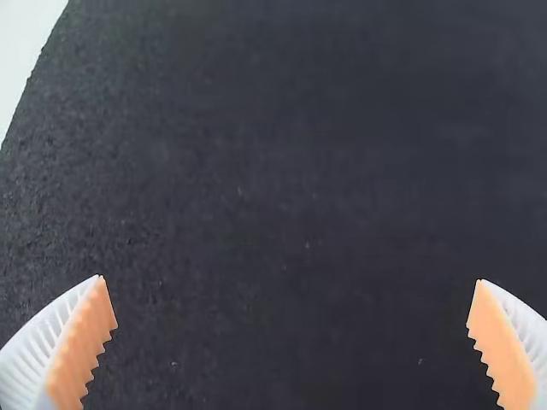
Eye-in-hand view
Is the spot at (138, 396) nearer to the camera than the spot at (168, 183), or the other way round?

spot at (138, 396)

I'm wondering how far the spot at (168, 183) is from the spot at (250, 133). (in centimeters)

5.8

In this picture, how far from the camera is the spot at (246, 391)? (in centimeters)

20.0

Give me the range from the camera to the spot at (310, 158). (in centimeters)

27.0

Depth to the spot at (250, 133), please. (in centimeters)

27.6

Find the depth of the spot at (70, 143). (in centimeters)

26.2

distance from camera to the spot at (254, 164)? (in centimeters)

26.5

